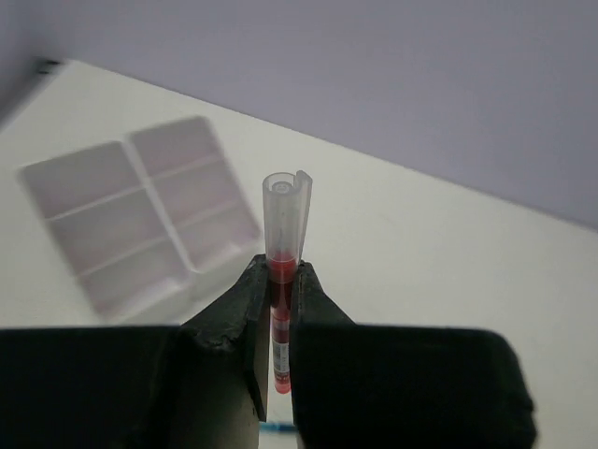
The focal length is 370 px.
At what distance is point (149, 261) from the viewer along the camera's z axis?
1.246 ft

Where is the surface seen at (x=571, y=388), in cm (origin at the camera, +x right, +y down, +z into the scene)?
(38.9, 22.9, 51.8)

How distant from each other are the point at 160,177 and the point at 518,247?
61.9cm

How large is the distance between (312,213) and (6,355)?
0.531 meters

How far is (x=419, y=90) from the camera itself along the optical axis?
57.6 centimetres

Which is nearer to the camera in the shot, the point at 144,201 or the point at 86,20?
the point at 144,201

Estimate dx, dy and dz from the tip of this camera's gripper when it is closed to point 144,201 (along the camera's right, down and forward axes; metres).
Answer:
(-0.149, -0.043, 0.217)

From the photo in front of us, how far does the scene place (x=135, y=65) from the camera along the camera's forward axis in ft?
1.941

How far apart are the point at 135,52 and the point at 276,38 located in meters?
0.228

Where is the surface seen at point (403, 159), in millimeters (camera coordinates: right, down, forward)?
(197, -129, 693)

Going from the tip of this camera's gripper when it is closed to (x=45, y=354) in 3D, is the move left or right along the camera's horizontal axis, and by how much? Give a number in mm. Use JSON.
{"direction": "left", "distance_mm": 16}

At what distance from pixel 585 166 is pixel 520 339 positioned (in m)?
0.356

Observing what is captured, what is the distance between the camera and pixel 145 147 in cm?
39.3

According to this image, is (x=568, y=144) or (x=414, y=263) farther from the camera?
(x=568, y=144)

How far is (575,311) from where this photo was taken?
2.014 feet

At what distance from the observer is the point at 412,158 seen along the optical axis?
2.259ft

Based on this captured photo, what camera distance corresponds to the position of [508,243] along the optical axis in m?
0.663

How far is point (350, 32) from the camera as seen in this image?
517mm

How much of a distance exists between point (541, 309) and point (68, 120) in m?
0.782

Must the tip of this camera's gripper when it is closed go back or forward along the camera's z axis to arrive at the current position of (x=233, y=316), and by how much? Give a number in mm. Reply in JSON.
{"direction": "back", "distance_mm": 63}

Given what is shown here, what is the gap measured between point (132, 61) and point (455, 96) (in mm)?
522

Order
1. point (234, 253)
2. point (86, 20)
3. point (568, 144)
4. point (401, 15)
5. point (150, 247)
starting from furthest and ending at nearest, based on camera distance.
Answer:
point (568, 144)
point (86, 20)
point (401, 15)
point (234, 253)
point (150, 247)

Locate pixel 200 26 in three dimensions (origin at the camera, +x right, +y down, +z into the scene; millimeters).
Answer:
(-144, -294, 532)

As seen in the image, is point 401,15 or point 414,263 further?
point 414,263

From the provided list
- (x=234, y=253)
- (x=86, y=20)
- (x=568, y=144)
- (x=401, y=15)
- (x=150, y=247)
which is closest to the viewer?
(x=150, y=247)

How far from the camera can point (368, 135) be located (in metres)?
0.656

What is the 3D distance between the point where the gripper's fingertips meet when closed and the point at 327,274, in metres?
0.361
